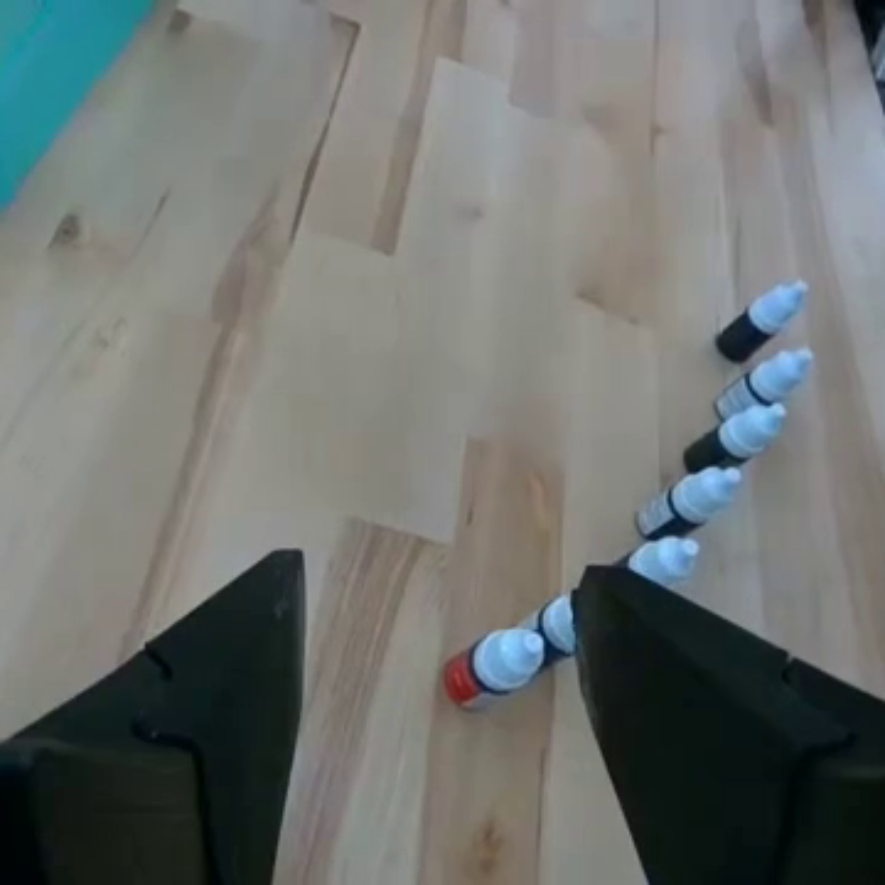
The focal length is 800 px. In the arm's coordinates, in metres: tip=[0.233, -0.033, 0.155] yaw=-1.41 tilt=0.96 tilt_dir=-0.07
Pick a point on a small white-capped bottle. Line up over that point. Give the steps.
Small white-capped bottle: at (758, 323)
Going straight down, the gripper lands at: (248, 787)
Gap right in the picture ≈ 0.209 m
Gap up in the picture ≈ 0.203 m
Picture right, in the arm's axes = (cos(yaw), sin(yaw)) = (cos(-1.41), sin(-1.41)) = (0.160, -0.987)
Picture up, in the arm's axes = (-sin(yaw), cos(yaw)) = (0.987, 0.160)
Move = gap right · picture right + gap up · picture up = 0.209 · (0.160, -0.987) + 0.203 · (0.987, 0.160) = (0.234, -0.174) m
Target = tip + move = (0.233, -0.033) + (0.234, -0.174) = (0.467, -0.207) m
Length of the move = √(0.234² + (-0.174)²) = 0.292 m
Lined up already (within 0.02 m)? 0.292 ≥ 0.02, so no
